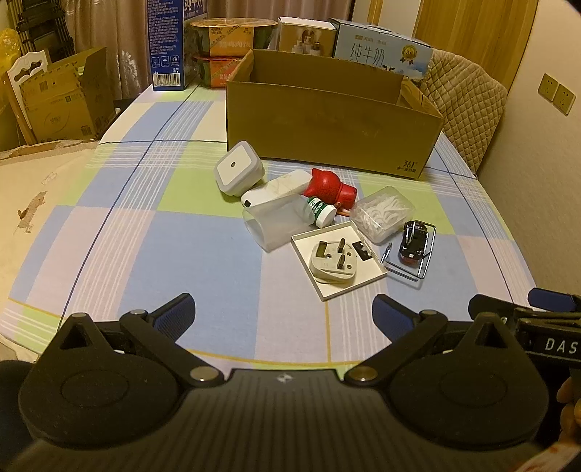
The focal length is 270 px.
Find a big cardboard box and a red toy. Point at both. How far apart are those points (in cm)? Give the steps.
Big cardboard box: at (299, 107), depth ~ 34.6 cm
Red toy: at (325, 186), depth ~ 34.3 cm
Offset in the image plane ~ 11.7 cm
Depth offset = 34.6 - 34.3 = 0.3 cm
Straight-line distance = sqrt(offset in the image plane**2 + depth offset**2) = sqrt(11.7**2 + 0.3**2) = 11.7 cm
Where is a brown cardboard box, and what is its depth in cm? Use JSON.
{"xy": [69, 99], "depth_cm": 77.9}
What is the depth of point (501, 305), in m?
0.127
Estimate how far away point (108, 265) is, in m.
0.266
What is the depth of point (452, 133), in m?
0.791
